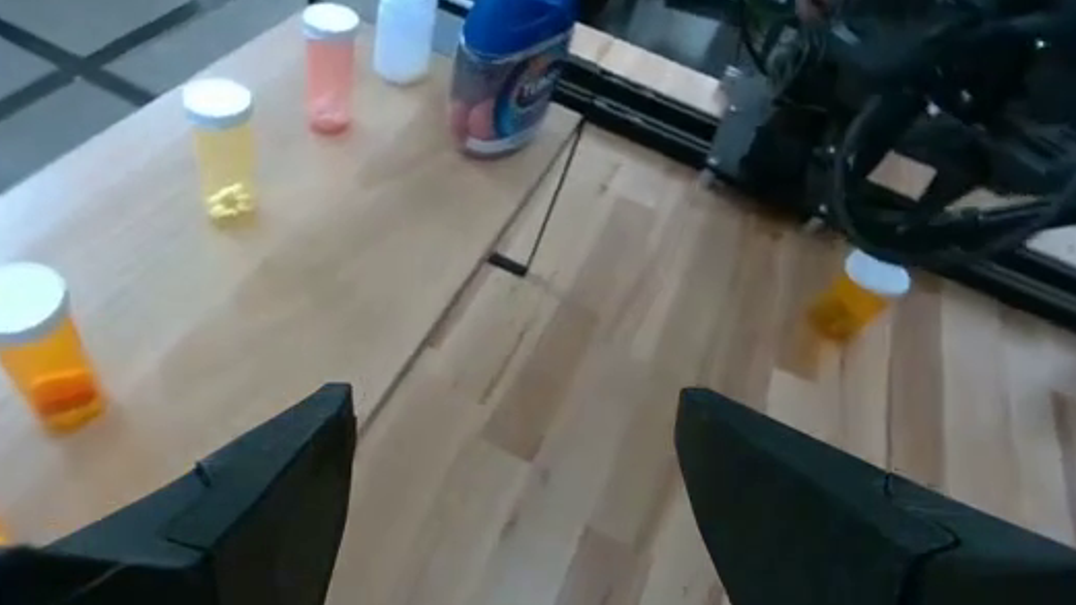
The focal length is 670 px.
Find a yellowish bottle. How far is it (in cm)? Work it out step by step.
Pixel: (219, 100)
Edges: (194, 150), (252, 148)
Span in pixels = √((252 − 194)² + (150 − 148)²) = 58 px
Physical span ≈ 2.3 cm
Distance = focal length × physical span ÷ span in pixels = 670 × 2.3 ÷ 58 = 26.6 cm
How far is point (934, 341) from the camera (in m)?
0.556
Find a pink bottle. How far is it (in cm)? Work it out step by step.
Pixel: (329, 19)
Edges: (330, 3), (330, 133)
Span in pixels = 133 − 3 = 130 px
Physical span ≈ 6.5 cm
Distance = focal length × physical span ÷ span in pixels = 670 × 6.5 ÷ 130 = 33.5 cm
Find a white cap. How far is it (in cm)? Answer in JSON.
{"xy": [17, 300], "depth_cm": 19.7}
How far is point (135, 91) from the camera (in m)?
1.904
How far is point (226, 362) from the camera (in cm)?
26.4
